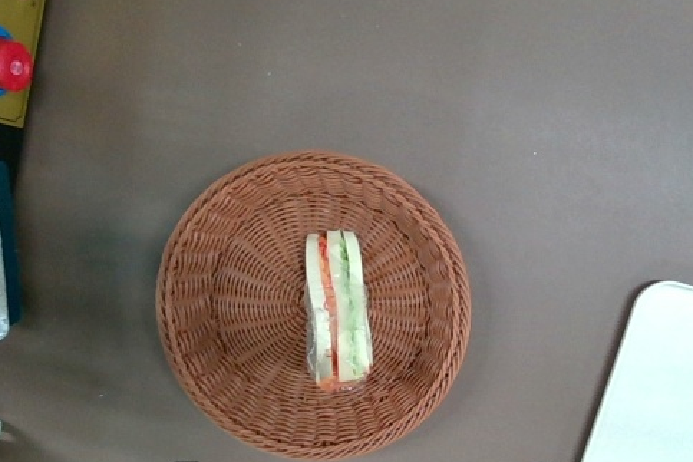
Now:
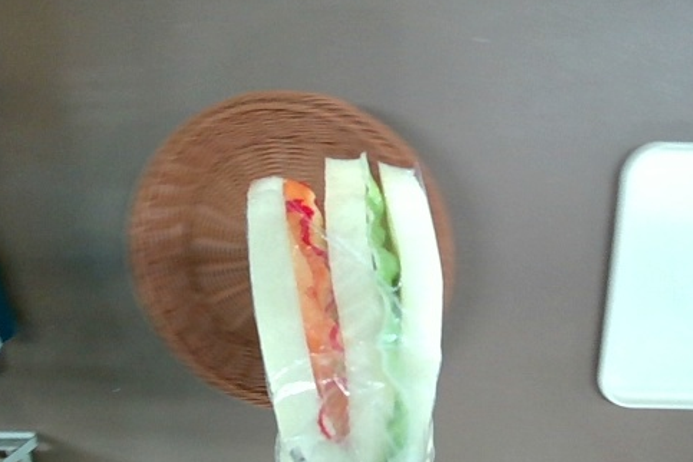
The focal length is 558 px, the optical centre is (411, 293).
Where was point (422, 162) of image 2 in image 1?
[457, 249]
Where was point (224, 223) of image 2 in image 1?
[255, 258]
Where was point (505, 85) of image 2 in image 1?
[548, 197]
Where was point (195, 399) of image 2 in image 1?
[179, 422]
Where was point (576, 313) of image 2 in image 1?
[565, 417]
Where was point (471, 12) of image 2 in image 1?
[532, 127]
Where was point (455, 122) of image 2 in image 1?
[495, 219]
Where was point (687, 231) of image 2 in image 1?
[681, 365]
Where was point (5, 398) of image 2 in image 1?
out of view
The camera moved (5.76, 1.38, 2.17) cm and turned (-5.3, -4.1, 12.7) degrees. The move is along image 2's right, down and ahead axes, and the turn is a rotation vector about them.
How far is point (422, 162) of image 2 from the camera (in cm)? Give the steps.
In image 1: (457, 249)
Lens distortion: small
With the camera's turn undone = (457, 249) rotated by (5.3, 4.1, -12.7) degrees = (481, 183)
Parallax in x = 481 - 422 = 59 px
Pixels from centre = 481 - 411 = 70 px
Depth = (focal length * move right - pixels from centre * move ahead) / parallax = (558 * 5.76 - 70 * 2.17) / 59 = (3214.08 - 151.9) / 59 = 3062.18 / 59 = 51.9 cm
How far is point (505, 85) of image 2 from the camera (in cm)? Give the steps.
In image 1: (548, 197)
Lens distortion: small
With the camera's turn undone = (548, 197) rotated by (5.3, 4.1, -12.7) degrees = (563, 107)
Parallax in x = 563 - 505 = 58 px
Pixels from centre = 563 - 411 = 152 px
Depth = (focal length * move right - pixels from centre * move ahead) / parallax = (558 * 5.76 - 152 * 2.17) / 58 = (3214.08 - 329.84) / 58 = 2884.24 / 58 = 49.7 cm
